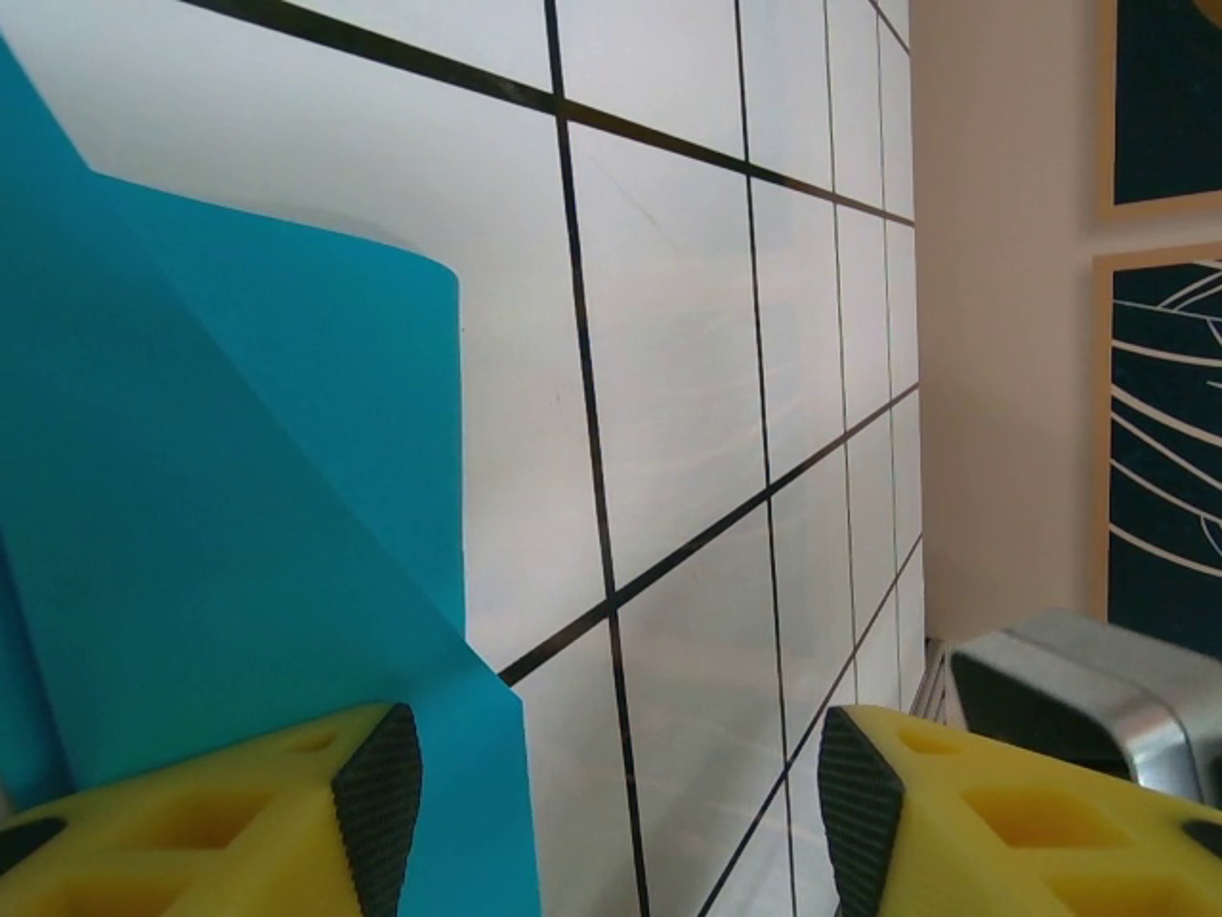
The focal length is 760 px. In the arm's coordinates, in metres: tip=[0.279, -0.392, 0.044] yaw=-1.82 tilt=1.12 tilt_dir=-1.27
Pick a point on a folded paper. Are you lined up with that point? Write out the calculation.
Folded paper: pixel (210, 516)
Where the gripper would land if it went straight down: (458, 706)
Error right in the picture: about -0.035 m
Error up in the picture: about 0.028 m
Picture right, in the arm's axes = (cos(yaw), sin(yaw)) = (cos(-1.82), sin(-1.82)) = (-0.247, -0.969)
Picture up, in the arm's axes = (-sin(yaw), cos(yaw)) = (0.969, -0.247)
Move = error right * picture right + error up * picture up = -0.035 * (-0.247, -0.969) + 0.028 * (0.969, -0.247) = (0.036, 0.027) m
New position = tip + move = (0.279, -0.392) + (0.036, 0.027) = (0.315, -0.365) m
Distance to move = sqrt(0.036^2 + 0.027^2) = 0.045 m
Lined up (within 0.02 m)? 0.045 >= 0.02, so no
